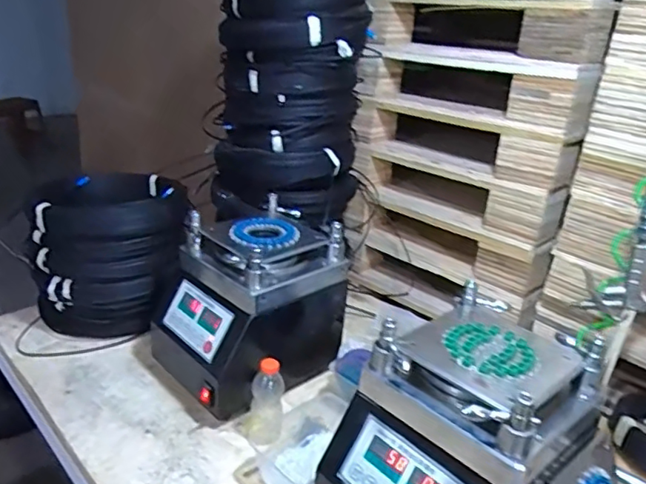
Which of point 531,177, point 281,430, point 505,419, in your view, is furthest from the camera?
point 531,177

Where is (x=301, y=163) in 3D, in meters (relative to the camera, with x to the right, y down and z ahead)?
(-0.050, -0.177, 1.265)

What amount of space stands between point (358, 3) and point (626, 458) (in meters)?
0.96

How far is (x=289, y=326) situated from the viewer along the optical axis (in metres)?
1.06

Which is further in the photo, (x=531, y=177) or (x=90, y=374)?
(x=531, y=177)

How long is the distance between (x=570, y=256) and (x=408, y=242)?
18.23 inches

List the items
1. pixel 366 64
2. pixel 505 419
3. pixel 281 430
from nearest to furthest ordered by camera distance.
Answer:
1. pixel 505 419
2. pixel 281 430
3. pixel 366 64

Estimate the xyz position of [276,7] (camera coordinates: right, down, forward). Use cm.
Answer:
(-9.4, -47.3, 112.7)

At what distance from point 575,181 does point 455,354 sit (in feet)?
1.86

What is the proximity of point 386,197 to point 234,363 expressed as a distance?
25.14 inches

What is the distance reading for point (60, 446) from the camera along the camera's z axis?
0.87m

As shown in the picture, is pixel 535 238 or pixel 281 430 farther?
pixel 535 238

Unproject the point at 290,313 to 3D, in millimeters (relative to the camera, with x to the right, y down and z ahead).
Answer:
(-62, 136, 1070)

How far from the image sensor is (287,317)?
1067 mm

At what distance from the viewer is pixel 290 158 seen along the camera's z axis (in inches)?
49.50

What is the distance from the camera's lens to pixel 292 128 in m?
1.24

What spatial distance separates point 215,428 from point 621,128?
2.895 ft

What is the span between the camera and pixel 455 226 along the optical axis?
1.32 metres

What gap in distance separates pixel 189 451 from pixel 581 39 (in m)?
0.97

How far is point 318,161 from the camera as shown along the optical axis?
127.8 cm

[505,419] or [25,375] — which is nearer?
[505,419]

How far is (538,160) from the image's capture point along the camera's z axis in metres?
1.13

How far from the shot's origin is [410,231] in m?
1.50
